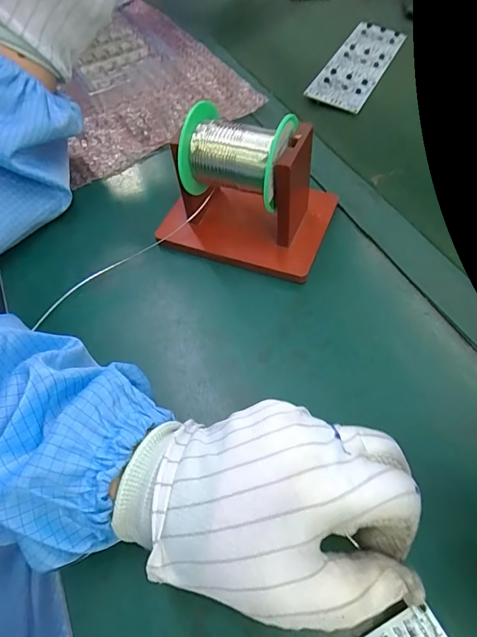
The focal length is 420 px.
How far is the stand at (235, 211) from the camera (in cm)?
34.4
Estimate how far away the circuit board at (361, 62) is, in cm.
52.7
